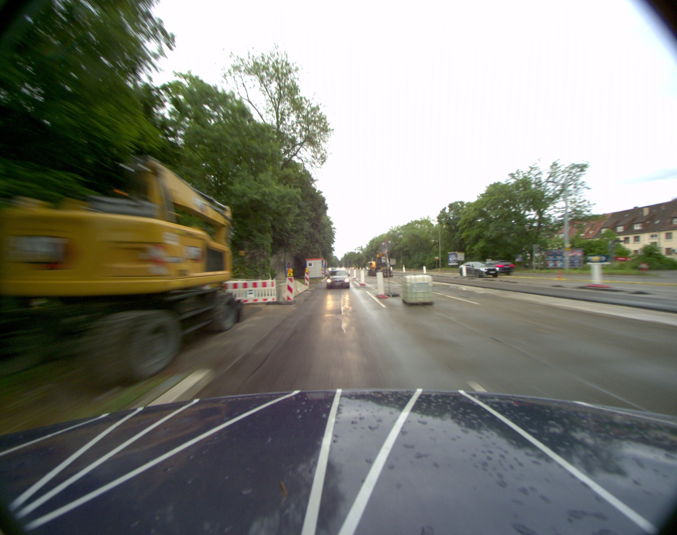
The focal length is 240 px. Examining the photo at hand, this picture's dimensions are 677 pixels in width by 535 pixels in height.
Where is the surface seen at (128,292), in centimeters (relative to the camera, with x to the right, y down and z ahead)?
(-318, 34, 358)

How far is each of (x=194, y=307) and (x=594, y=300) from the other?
1411cm

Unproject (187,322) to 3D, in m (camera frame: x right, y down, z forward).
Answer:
(-2.97, 1.01, 4.64)

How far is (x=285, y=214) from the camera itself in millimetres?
17757

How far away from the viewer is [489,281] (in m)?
19.8

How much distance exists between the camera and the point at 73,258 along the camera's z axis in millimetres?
3281

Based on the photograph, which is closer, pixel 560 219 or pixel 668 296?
pixel 668 296

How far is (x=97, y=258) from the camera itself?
3.37 meters

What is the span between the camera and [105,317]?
3.78 m

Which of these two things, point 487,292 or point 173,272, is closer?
point 173,272

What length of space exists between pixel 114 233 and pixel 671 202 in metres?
81.5

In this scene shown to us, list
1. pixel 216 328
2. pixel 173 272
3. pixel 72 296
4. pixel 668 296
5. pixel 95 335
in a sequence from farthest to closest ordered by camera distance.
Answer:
1. pixel 668 296
2. pixel 216 328
3. pixel 173 272
4. pixel 95 335
5. pixel 72 296

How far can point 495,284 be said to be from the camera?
57.7 ft

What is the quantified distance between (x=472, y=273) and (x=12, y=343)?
28675mm

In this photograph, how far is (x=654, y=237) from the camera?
151 ft

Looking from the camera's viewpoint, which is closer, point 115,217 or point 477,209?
point 115,217

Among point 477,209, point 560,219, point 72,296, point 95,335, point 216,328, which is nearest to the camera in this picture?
point 72,296

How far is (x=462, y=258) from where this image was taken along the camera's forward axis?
47.5 meters

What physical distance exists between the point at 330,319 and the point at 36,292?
6.01 meters

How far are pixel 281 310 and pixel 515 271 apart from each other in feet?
86.3

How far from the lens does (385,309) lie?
9707mm

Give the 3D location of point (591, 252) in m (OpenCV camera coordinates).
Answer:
(41.59, -2.94, 39.28)

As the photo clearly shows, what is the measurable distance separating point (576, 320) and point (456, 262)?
4704 cm
